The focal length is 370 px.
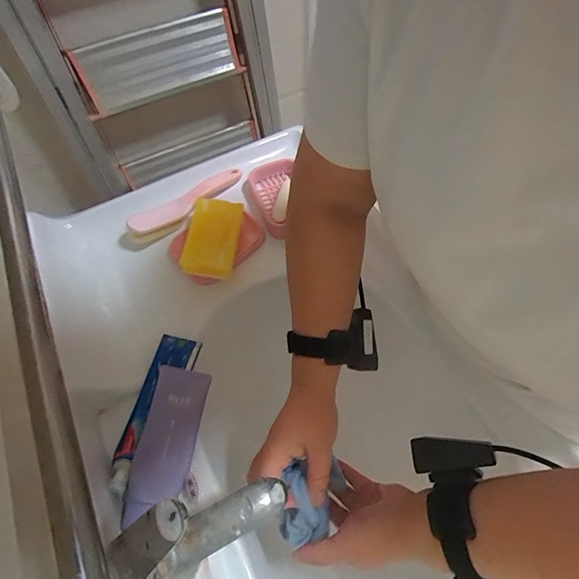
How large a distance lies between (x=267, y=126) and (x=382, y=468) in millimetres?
799

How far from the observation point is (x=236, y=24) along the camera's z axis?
0.706 m

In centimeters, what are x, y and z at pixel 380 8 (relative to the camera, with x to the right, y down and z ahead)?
(4.6, -14.3, 18.2)

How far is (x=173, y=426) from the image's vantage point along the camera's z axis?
1.306 feet

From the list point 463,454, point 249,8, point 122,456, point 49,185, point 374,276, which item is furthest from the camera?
point 49,185

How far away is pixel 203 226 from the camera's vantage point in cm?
50.6

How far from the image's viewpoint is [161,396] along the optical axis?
414mm

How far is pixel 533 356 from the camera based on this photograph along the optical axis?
0.220 m

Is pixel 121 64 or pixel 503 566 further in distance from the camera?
pixel 121 64

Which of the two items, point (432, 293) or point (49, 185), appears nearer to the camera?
point (432, 293)

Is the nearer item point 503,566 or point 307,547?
point 503,566

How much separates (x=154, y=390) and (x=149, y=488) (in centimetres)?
10.0

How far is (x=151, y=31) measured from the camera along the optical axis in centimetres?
66.4

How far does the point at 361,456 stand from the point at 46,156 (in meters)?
0.827

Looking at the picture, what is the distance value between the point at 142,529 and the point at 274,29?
892 mm

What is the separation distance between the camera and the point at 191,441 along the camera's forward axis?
1.310ft

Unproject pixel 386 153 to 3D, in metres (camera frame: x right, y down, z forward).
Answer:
(0.063, -0.089, 0.236)

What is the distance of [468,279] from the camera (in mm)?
234

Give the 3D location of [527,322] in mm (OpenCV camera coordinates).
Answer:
(139, 19, 211)

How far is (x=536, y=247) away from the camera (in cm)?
19.2

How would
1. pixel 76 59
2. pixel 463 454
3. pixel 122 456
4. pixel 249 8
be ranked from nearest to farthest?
pixel 463 454
pixel 122 456
pixel 76 59
pixel 249 8

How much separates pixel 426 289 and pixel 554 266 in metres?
0.093

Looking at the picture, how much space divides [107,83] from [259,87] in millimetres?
317
